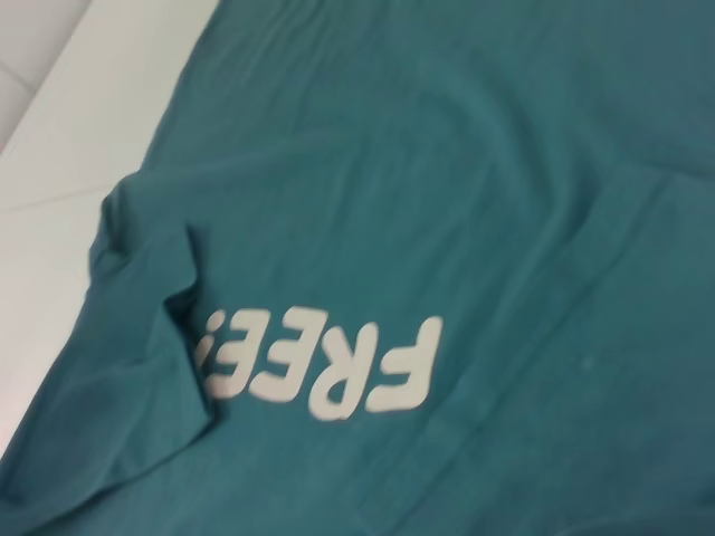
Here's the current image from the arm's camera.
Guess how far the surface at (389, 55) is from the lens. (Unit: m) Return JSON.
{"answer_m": 0.455}

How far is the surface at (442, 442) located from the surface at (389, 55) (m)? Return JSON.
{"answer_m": 0.281}

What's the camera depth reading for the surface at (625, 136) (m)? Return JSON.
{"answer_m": 0.304}

